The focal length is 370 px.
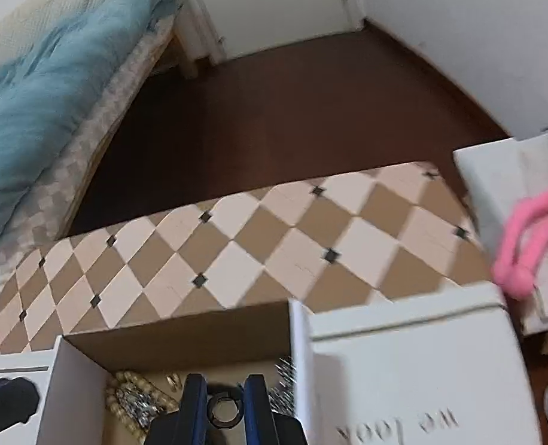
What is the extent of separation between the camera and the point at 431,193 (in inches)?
13.40

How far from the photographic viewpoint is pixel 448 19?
3.430ft

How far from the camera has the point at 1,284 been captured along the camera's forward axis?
427mm

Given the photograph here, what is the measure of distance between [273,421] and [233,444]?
0.544 ft

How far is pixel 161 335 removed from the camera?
0.760 ft

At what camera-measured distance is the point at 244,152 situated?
1309 mm

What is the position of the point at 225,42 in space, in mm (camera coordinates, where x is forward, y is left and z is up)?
(2025, 252, 1098)

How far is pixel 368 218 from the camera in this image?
0.34 metres

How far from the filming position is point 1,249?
467 millimetres

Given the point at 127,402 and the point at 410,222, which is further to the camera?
the point at 410,222

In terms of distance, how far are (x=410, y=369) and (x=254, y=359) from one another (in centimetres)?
11.3

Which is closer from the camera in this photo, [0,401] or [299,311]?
[0,401]

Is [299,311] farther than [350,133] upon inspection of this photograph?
No

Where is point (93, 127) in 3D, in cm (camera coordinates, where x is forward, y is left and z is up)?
(78.0, 41.4, 24.2)

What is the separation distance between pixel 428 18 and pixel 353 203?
4.214 feet

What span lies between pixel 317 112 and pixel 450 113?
1.688ft

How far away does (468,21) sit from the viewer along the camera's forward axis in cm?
92.3
